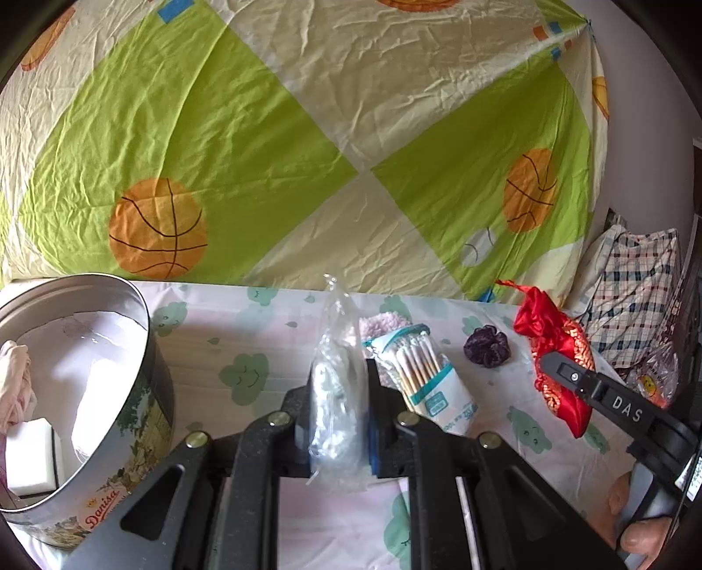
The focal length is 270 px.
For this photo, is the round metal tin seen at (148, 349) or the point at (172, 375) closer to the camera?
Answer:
round metal tin seen at (148, 349)
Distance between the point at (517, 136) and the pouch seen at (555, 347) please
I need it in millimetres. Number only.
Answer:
341
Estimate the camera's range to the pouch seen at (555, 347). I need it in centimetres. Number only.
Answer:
15.1
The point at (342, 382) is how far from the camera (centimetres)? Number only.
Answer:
8.3
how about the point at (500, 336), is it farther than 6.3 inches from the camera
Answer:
Yes.
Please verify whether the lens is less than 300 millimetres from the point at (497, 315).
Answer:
No.
